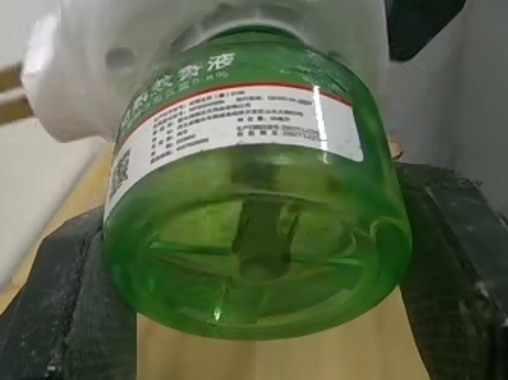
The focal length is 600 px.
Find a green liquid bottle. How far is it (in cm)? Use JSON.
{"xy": [231, 259], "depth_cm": 8.3}
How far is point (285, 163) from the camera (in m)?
0.07
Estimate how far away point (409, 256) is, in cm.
8.2
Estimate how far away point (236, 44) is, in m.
0.09
